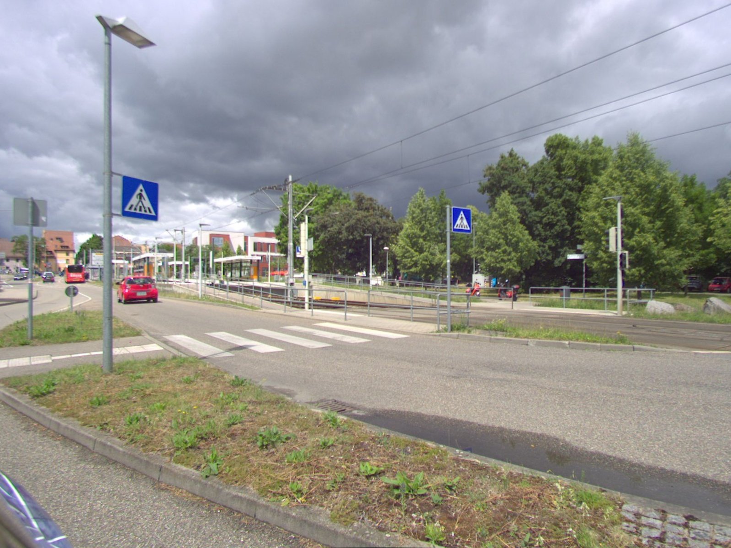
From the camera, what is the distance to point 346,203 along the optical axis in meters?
54.7

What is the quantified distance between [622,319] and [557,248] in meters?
22.0

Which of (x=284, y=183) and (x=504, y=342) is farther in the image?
(x=284, y=183)

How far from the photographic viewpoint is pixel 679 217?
23545 mm

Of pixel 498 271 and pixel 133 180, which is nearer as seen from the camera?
pixel 133 180

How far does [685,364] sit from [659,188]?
2176cm

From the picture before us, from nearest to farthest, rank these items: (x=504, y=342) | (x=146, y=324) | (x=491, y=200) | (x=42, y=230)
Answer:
(x=504, y=342)
(x=42, y=230)
(x=146, y=324)
(x=491, y=200)

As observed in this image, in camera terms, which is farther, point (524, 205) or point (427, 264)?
point (427, 264)

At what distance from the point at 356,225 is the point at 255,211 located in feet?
52.8

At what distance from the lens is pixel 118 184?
6.47m

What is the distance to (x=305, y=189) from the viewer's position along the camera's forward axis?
59.8 metres

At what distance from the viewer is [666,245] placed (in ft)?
73.0

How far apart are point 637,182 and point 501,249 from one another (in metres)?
9.11

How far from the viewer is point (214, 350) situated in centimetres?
947

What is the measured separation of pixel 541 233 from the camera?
3534 centimetres

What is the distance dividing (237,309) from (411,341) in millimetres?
11567

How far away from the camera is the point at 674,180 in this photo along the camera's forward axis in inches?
918

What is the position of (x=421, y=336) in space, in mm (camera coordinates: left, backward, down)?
(-1329, -10608, 1420)

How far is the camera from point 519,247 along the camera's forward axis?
117ft

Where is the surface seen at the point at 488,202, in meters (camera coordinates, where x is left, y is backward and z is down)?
(-11.82, -43.47, -6.73)

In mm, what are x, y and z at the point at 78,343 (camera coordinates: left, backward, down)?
(6385, -10399, 1506)

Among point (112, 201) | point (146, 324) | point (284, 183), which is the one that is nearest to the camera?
point (112, 201)

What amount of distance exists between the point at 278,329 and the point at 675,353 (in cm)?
945
